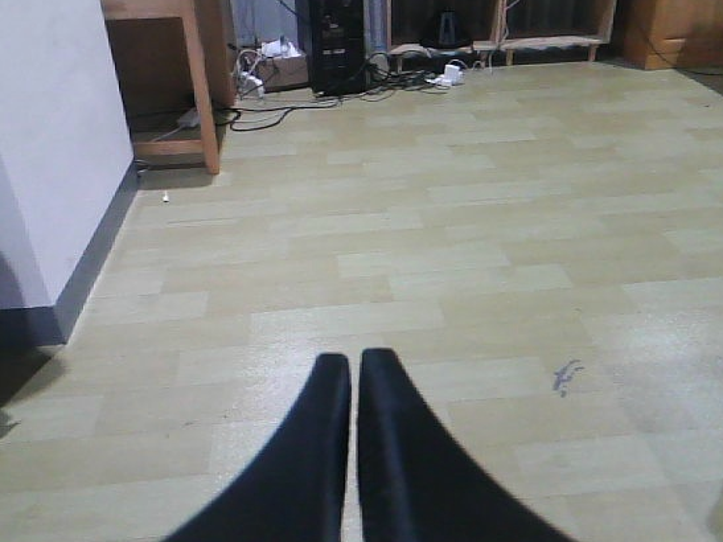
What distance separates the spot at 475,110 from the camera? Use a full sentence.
The estimated depth of the spot at 475,110 from the camera is 290 cm.
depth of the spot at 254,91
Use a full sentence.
In this image, the depth of the spot at 254,91 is roughly 317 cm.
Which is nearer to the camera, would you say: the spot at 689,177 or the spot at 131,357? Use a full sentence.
Measured from the camera, the closer of the spot at 689,177 and the spot at 131,357 is the spot at 131,357.
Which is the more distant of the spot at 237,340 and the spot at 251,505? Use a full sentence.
Of the spot at 237,340 and the spot at 251,505, the more distant from the viewpoint is the spot at 237,340.
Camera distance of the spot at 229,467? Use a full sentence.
From the viewpoint of this photo, the spot at 229,467 is 125 cm away.
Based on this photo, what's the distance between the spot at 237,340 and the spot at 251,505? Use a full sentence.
Between the spot at 237,340 and the spot at 251,505, the distance is 152 cm.
